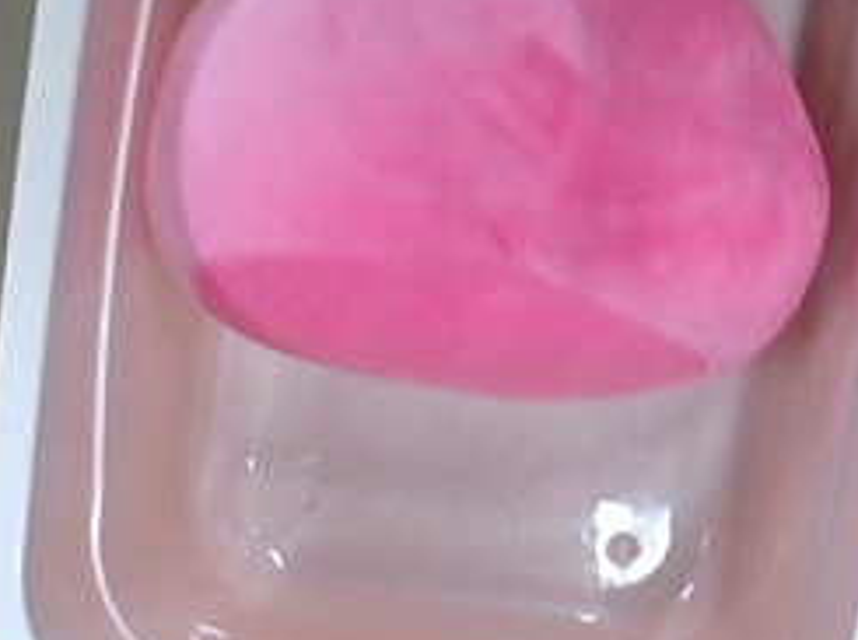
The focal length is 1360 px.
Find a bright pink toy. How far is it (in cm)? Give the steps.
Position in the image: (478, 138)
Endpoints: (200, 1), (825, 197)
Size in pixels = sqrt((825 - 200)**2 + (197 - 1)**2) = 655 px
Actual size ~ 17.7 cm
Depth = focal length * actual size / size in pixels = 1360 * 17.7 / 655 = 36.8 cm
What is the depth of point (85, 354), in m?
0.36
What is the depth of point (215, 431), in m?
0.46
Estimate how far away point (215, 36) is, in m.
0.35
